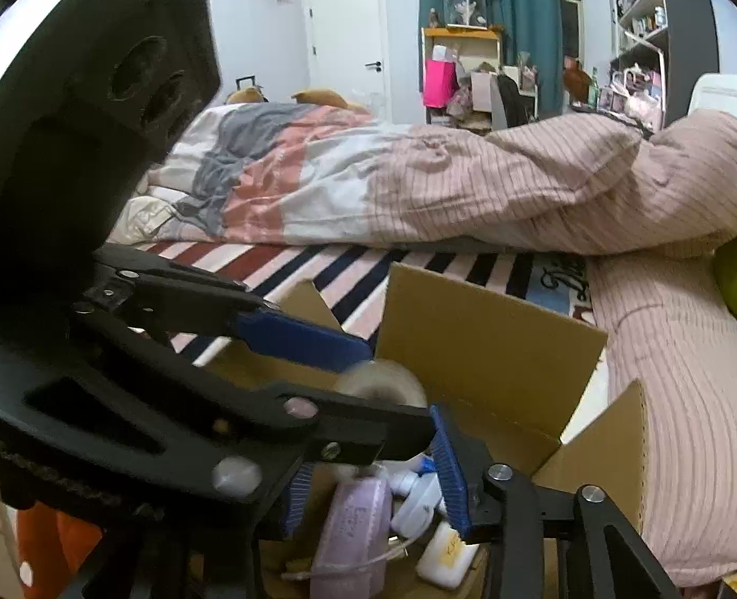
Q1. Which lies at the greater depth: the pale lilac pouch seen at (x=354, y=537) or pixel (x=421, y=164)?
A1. Pixel (x=421, y=164)

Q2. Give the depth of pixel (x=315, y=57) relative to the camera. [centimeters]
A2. Roughly 269.4 centimeters

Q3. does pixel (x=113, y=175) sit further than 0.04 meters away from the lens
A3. Yes

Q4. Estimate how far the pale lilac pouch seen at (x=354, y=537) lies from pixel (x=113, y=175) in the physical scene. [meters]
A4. Roughly 0.220 meters

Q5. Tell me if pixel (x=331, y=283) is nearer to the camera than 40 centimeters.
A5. No

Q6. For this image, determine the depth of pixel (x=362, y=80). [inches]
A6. Roughly 105.3 inches

